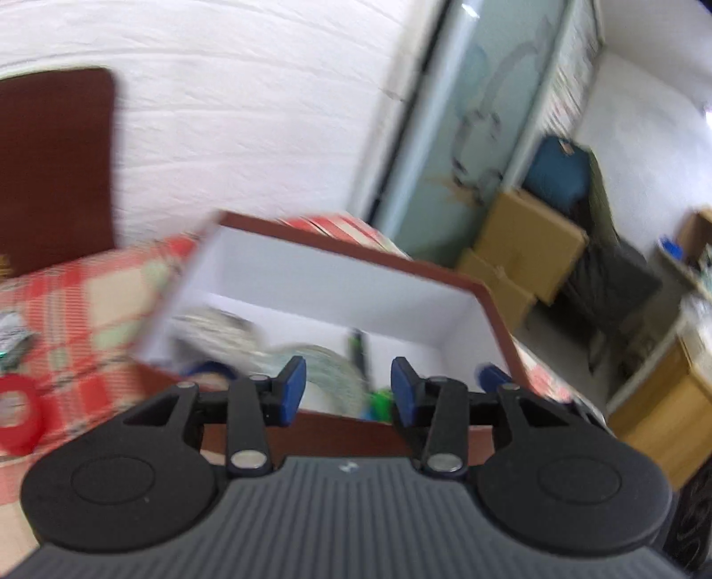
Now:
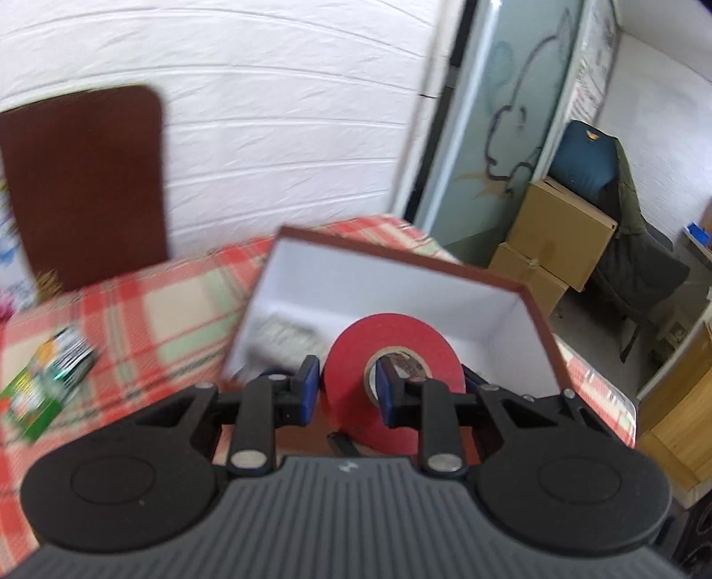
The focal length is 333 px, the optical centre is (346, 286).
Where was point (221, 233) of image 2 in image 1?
[172, 225]
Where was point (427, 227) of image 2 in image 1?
[389, 232]
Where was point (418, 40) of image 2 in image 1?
[385, 37]
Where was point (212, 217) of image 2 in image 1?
[162, 207]
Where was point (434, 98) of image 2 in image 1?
[401, 99]
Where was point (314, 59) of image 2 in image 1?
[277, 50]
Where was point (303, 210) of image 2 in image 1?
[258, 206]
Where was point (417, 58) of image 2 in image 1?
[384, 56]
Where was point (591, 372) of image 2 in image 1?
[556, 381]
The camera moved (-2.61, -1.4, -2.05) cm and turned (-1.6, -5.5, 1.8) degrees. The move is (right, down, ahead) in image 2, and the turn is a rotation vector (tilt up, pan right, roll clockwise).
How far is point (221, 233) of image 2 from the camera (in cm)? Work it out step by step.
In image 1: (172, 225)
Lens distortion: too large to triangulate
Depth: about 45.7 cm
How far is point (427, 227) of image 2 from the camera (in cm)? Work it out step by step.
In image 1: (389, 232)
Lens distortion: small
Corrected for the turn = (389, 232) rotated by (1.6, 5.5, -1.8) degrees = (420, 220)
Disparity in x = 420 - 427 = -7 px, too small to triangulate
Depth: about 78.5 cm
